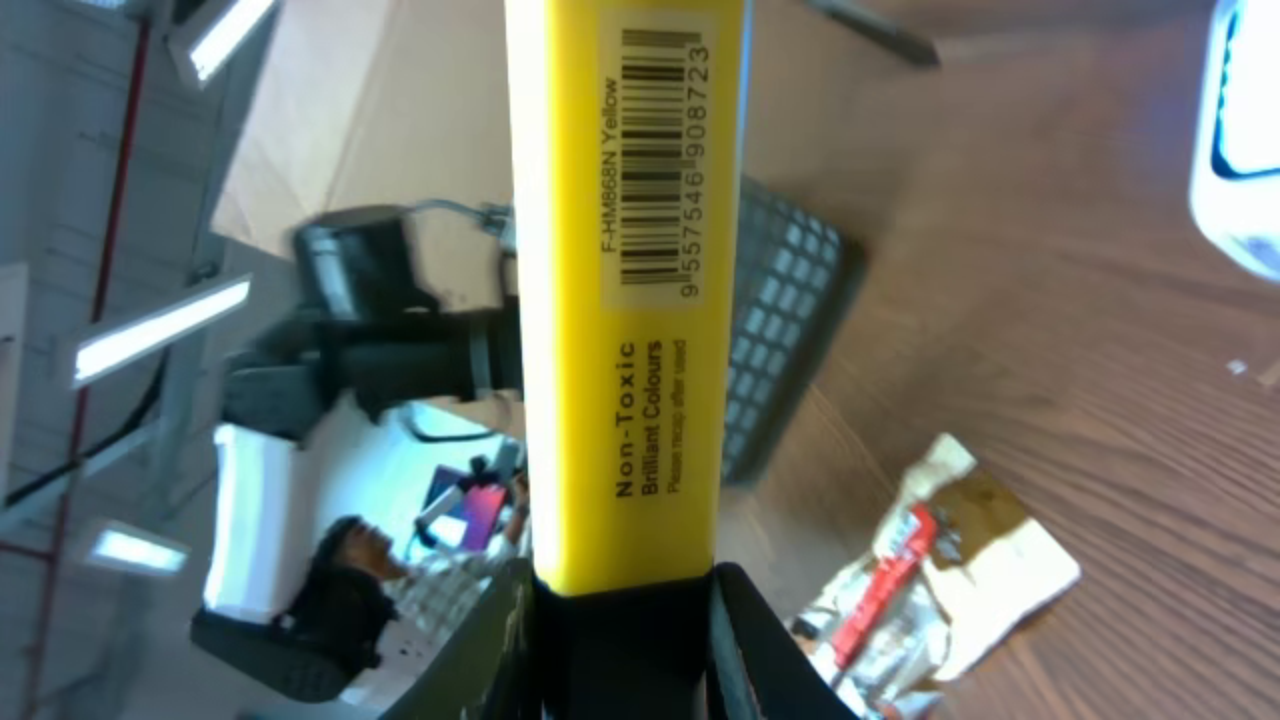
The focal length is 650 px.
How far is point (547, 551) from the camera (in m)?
0.082
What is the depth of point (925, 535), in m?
0.475
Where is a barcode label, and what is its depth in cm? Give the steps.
Location: (655, 93)
Edge pixels: (600, 158), (704, 161)
Span in pixels = √((704 − 600)² + (161 − 158)²) = 104 px
Real span ≈ 1.1 cm
Depth = focal length × real span ÷ span in pixels = 650 × 1.1 ÷ 104 = 6.9 cm
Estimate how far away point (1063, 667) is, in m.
0.340
